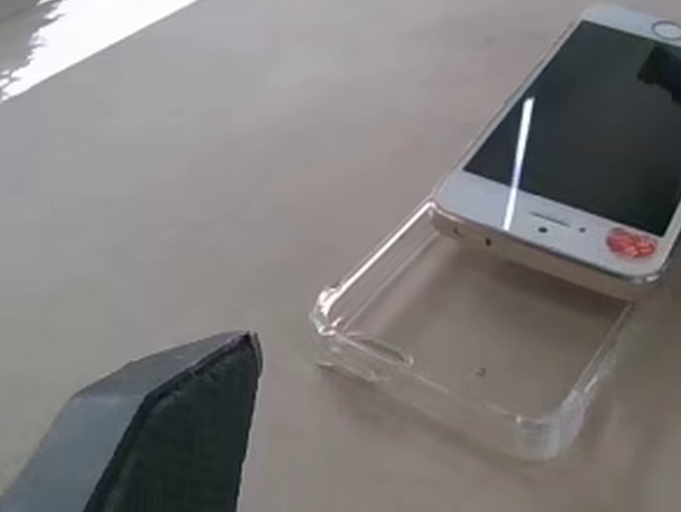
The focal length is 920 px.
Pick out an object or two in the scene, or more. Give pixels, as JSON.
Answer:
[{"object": "clear plastic phone case", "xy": [466, 326]}, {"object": "white smartphone", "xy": [596, 140]}]

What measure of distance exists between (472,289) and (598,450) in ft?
0.162

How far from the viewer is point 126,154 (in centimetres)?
24.3

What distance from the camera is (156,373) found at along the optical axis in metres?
0.086

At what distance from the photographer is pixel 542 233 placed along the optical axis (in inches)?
7.63

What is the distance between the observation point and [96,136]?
0.249 meters

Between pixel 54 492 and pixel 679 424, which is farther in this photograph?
pixel 679 424

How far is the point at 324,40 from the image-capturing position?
0.284 metres

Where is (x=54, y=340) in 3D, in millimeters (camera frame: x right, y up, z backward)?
(-56, -17, -195)

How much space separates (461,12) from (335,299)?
5.26 inches

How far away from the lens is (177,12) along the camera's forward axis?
29.8cm

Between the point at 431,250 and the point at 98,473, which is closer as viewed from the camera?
the point at 98,473

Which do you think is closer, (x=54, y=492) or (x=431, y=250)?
(x=54, y=492)

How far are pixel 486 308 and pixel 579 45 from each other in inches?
3.66

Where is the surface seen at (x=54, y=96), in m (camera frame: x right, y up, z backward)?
(-0.075, 0.042, -0.262)

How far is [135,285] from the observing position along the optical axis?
208 millimetres

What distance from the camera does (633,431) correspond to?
6.81 inches

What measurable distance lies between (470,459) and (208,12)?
18.2 centimetres
